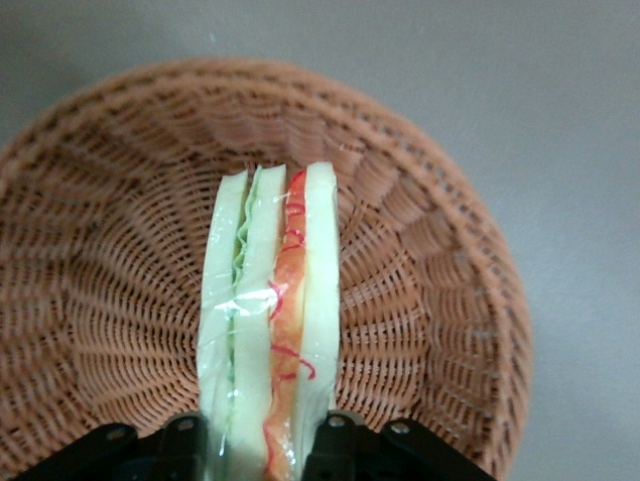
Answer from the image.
Operator: the camera and pixel (31, 375) less than 6 inches apart?
(A) Yes
(B) No
Robot: B
Operator: Is it the sandwich at pixel (268, 332) or pixel (541, 455) that's closer to the camera?
(A) the sandwich at pixel (268, 332)
(B) pixel (541, 455)
Robot: A
Operator: How far would I have to move to get from pixel (124, 66) to pixel (541, 455) in a straight line?
(A) 13.5 inches
(B) 6.9 inches
Robot: A
